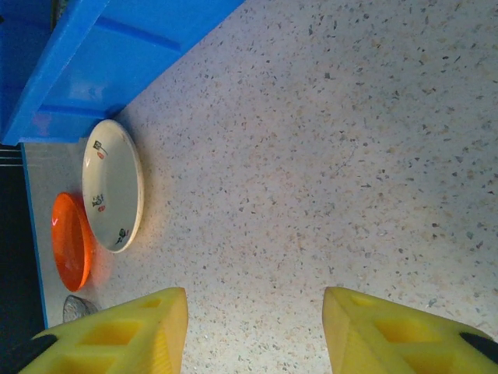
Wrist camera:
(1) Gust hitting the plastic bin at x=68, y=78 on its centre-facing side: would it move left or right in the photo?
Solution: Left.
(2) Imagine arms parked at each side of the frame. Which arm, left or right, would need to stretch more to reach the plastic bin at x=68, y=78?
Solution: Right.
